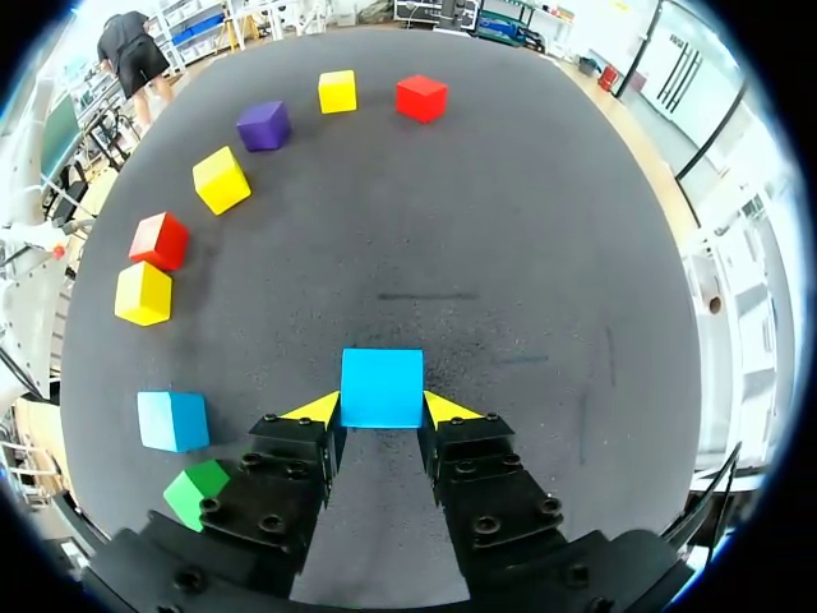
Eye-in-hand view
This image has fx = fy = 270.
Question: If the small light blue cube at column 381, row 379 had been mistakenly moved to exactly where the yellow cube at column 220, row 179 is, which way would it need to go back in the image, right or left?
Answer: right

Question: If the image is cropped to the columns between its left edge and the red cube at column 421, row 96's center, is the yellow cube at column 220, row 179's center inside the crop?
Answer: yes

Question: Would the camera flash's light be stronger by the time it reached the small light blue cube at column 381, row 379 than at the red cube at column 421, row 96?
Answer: yes

